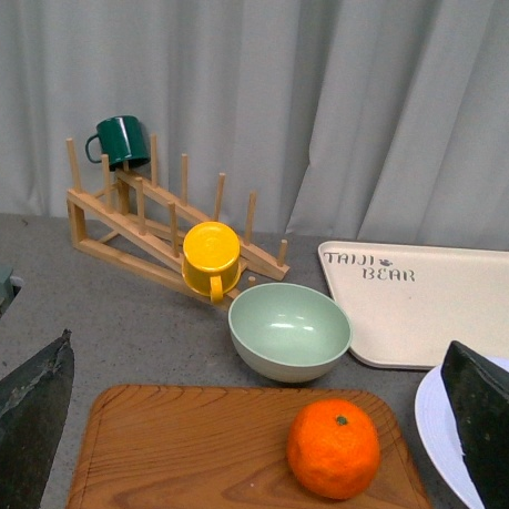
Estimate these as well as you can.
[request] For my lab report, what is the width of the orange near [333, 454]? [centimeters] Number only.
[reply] 7.3
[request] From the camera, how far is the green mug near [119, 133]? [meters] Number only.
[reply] 0.677
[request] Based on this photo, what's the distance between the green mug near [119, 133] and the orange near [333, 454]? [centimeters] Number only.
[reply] 54.2
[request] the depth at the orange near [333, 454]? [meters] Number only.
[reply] 0.341
